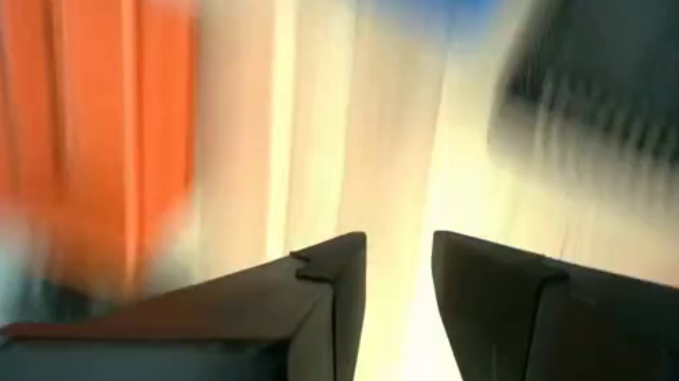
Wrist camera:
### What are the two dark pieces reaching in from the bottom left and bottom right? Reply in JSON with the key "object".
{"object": "gripper jaws"}

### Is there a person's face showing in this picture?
No, there is no face in the picture.

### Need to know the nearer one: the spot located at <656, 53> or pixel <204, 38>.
The spot located at <656, 53>

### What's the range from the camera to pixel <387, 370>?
About 25.6 cm

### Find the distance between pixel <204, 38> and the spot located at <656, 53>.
About 19.9 cm

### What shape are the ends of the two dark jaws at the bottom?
They look blunt and angular, with flat faces pointing towards each other.

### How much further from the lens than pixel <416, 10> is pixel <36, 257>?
About 11.2 cm

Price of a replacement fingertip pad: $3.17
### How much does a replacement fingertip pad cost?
$3.17

